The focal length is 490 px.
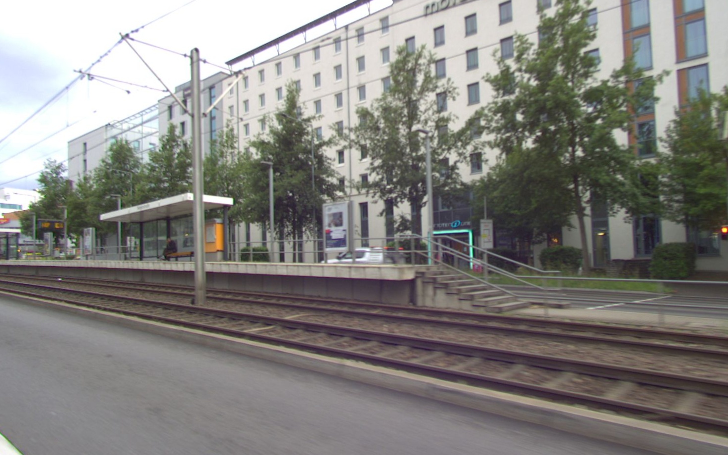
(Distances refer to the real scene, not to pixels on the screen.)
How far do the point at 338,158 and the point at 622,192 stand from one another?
29.5m

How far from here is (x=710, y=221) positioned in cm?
2851

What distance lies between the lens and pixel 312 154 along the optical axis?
124 feet

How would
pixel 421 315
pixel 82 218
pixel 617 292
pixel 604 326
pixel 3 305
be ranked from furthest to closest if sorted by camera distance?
pixel 82 218 > pixel 617 292 > pixel 3 305 > pixel 421 315 > pixel 604 326

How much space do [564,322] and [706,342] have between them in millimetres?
2383

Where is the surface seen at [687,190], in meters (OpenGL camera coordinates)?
(17.19, 1.89, -26.05)

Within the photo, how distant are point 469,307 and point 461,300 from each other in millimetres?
289

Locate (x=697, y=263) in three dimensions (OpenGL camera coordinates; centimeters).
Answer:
(1936, -203, -2842)

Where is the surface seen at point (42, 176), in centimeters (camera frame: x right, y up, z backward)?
(-4849, 746, -7501)

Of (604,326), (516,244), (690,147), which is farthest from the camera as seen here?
(516,244)

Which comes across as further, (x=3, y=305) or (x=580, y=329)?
(x=3, y=305)

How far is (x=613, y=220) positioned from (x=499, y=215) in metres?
7.50

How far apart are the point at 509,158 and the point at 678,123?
922 cm

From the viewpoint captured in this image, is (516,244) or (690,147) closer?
(690,147)

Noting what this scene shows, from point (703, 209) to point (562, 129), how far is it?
8.75 m

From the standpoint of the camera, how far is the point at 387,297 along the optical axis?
14.6m

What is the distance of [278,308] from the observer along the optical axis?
13.5 metres

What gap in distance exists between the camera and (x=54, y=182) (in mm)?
77197

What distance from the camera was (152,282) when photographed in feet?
82.9

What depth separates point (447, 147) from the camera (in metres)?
33.0

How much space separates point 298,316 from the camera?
37.4 ft

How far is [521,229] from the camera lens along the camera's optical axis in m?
30.9

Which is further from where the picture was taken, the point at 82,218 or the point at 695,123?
the point at 82,218
